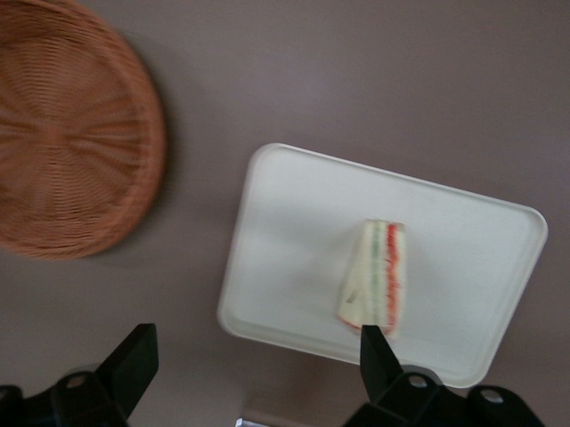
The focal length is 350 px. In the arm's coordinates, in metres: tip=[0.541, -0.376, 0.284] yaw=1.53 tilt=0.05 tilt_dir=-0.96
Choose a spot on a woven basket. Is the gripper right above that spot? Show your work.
Woven basket: pixel (82, 131)
Going straight down, the gripper lands at: (284, 216)
Gap right in the image ≈ -0.243 m
Gap up in the image ≈ 0.108 m
Image right, in the arm's axes = (cos(yaw), sin(yaw)) = (cos(1.53), sin(1.53)) = (0.041, 0.999)
Image up, in the arm's axes = (-sin(yaw), cos(yaw)) = (-0.999, 0.041)
Move = gap right × image right + gap up × image up = -0.243 × (0.041, 0.999) + 0.108 × (-0.999, 0.041) = (-0.118, -0.238) m
New position = tip + move = (0.541, -0.376) + (-0.118, -0.238) = (0.423, -0.614) m
Length of the move = √((-0.118)² + (-0.238)²) = 0.266 m
Lined up (within 0.02 m)? 0.266 ≥ 0.02, so no
